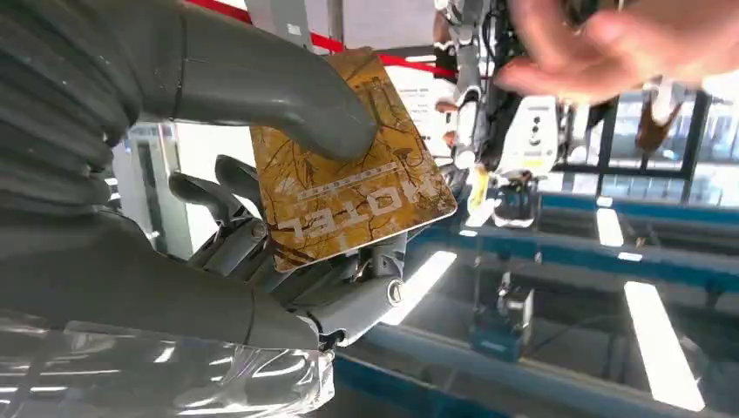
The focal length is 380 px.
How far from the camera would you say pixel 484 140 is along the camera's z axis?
185.7cm

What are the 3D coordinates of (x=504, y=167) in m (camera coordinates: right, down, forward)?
(0.635, -0.212, 1.787)

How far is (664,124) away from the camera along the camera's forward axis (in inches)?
131.30

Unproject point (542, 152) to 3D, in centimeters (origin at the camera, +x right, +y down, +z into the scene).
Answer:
(80.4, -27.8, 175.4)

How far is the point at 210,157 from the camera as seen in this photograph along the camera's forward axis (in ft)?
10.43

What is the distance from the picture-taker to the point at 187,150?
9.964 ft

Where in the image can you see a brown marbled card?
(348, 187)

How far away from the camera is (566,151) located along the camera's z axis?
1.87 metres

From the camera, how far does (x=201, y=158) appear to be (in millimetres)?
3125

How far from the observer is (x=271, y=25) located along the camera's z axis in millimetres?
1182

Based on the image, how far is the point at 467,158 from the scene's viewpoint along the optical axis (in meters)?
1.83
